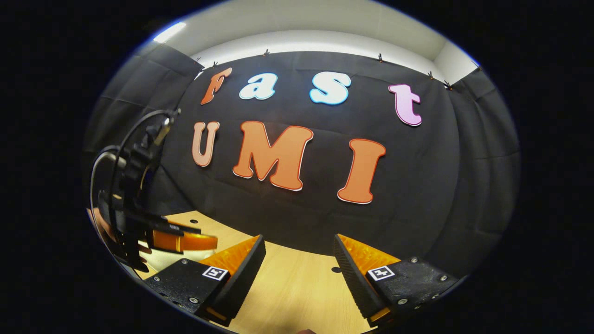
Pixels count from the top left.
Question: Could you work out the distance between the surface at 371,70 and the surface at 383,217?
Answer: Going straight from the surface at 371,70 to the surface at 383,217 covers 816 mm.

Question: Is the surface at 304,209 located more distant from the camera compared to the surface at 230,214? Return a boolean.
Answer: False

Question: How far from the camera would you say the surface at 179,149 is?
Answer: In this image, the depth of the surface at 179,149 is roughly 832 mm.

